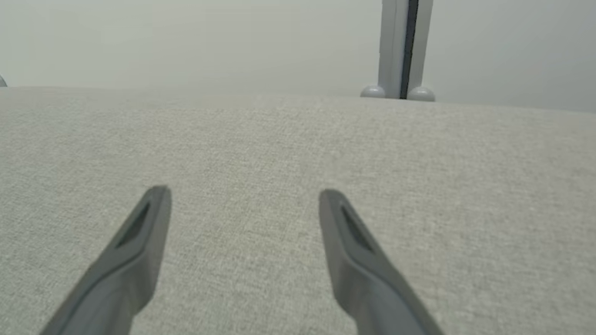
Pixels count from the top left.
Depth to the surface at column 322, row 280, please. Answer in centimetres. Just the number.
17.1
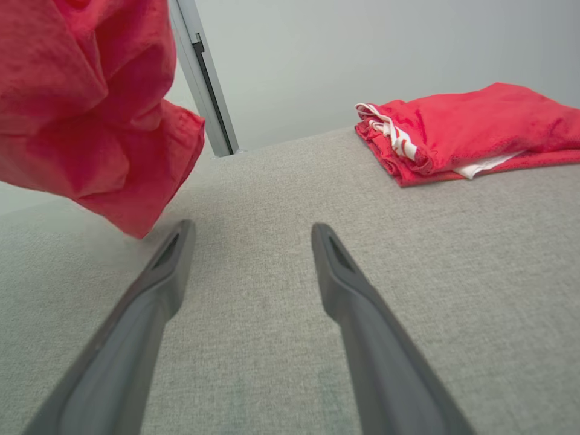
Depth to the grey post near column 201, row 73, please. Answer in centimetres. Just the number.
59.9
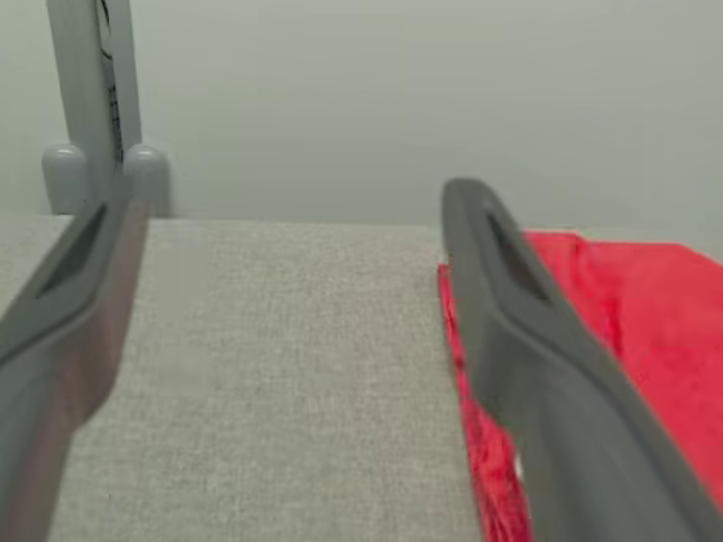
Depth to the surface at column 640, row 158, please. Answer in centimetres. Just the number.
64.2
